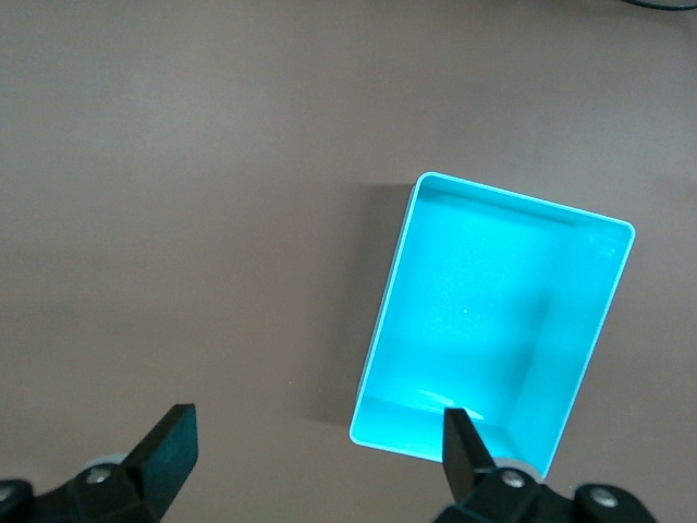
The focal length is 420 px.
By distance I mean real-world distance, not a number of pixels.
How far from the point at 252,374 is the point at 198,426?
11.3 centimetres

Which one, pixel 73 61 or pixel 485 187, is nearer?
pixel 485 187

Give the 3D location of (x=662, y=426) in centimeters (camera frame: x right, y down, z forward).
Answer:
(44.2, 23.2, 59.2)

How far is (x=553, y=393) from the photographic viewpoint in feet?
1.67

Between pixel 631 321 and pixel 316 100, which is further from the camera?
pixel 631 321

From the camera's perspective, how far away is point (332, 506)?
61.7cm

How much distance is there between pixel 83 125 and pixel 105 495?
0.56 meters

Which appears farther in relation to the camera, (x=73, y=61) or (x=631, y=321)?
(x=631, y=321)

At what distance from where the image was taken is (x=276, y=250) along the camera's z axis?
55.3 cm

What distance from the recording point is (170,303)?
0.57 m

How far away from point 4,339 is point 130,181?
288 millimetres

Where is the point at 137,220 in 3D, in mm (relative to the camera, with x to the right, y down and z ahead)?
(-279, -56, 548)

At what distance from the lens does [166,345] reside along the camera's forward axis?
0.58 m

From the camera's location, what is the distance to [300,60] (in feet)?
1.68

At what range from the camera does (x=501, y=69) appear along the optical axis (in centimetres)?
51.3

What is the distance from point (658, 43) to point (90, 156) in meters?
0.72

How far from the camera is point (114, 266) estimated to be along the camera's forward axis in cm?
55.8

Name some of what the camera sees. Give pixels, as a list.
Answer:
- bin [381,328]
